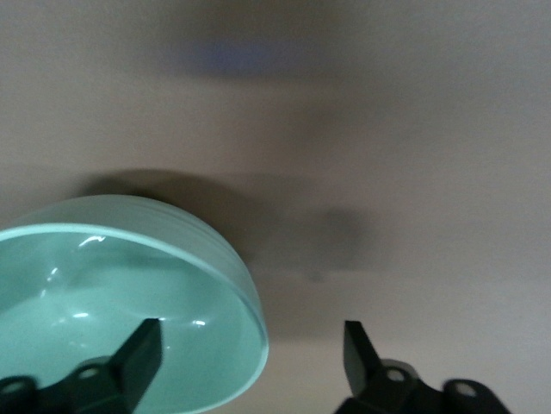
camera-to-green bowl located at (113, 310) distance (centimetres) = 19.6
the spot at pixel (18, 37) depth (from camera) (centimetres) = 12.7
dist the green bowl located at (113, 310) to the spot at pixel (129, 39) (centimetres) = 14.9
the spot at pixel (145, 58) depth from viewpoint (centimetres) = 13.1
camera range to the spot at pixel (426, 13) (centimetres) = 12.2
